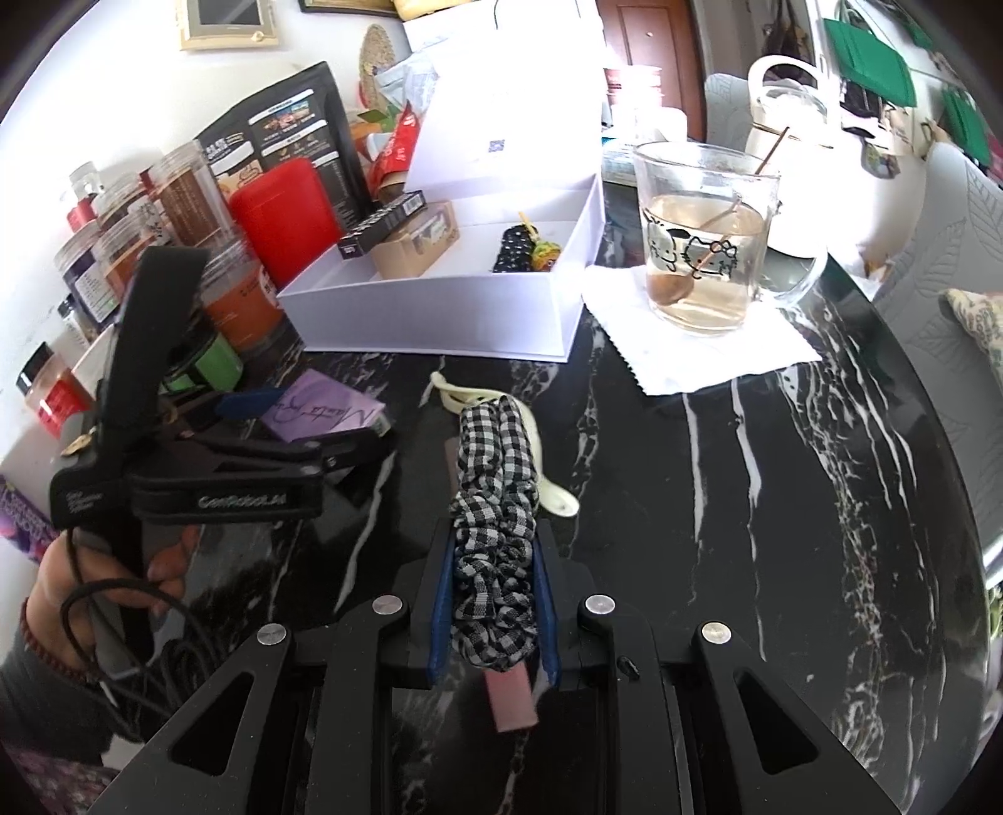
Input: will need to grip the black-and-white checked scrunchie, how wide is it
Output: Measured across, the black-and-white checked scrunchie comes to 0.9 in.
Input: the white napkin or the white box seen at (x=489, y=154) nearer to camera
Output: Between the white napkin and the white box seen at (x=489, y=154), the one that comes first in depth is the white napkin.
